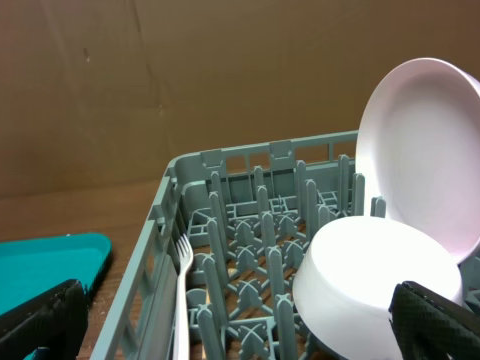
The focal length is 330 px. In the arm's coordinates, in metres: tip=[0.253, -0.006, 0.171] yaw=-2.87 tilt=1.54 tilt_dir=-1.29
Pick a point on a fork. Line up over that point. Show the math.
Fork: pixel (181, 290)
Where the gripper would land: below the picture
Error right in the picture ≈ -0.077 m
Error up in the picture ≈ 0.160 m
Picture right, in the arm's axes = (cos(yaw), sin(yaw)) = (cos(-2.87), sin(-2.87)) = (-0.963, -0.268)
Picture up, in the arm's axes = (-sin(yaw), cos(yaw)) = (0.268, -0.963)
Move = error right × picture right + error up × picture up = -0.077 × (-0.963, -0.268) + 0.160 × (0.268, -0.963) = (0.117, -0.133) m
New position = tip + move = (0.253, -0.006) + (0.117, -0.133) = (0.370, -0.139) m
Distance to move = √(0.117² + (-0.133)²) = 0.177 m
Lined up before moving (within 0.02 m)? 0.177 ≥ 0.02, so no
